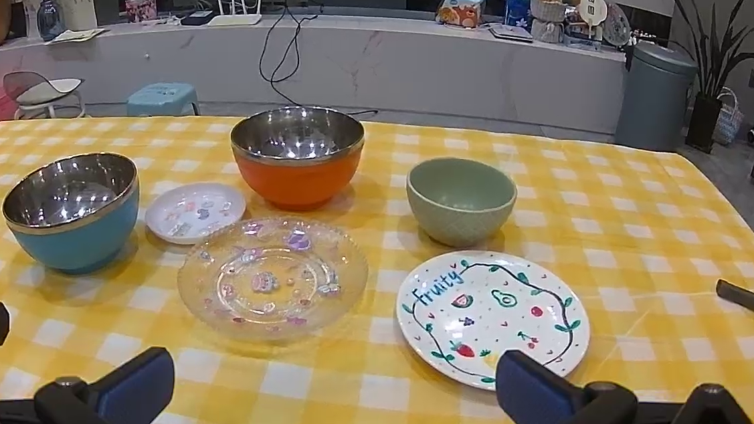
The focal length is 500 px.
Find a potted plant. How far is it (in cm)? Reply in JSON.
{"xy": [714, 50], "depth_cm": 146.7}
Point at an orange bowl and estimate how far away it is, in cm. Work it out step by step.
Pixel: (298, 180)
Endpoints: (235, 158), (359, 158)
Size in the image = 359 - 235 = 124 px
Actual size ≈ 11.4 cm
Depth = focal length × actual size / size in the image = 500 × 11.4 / 124 = 46.0 cm
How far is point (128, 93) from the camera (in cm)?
185.9
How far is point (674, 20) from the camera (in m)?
1.593
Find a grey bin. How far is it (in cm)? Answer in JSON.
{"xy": [658, 77], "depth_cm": 134.2}
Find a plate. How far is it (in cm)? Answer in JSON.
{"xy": [469, 307], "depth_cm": 37.5}
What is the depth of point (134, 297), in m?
0.388
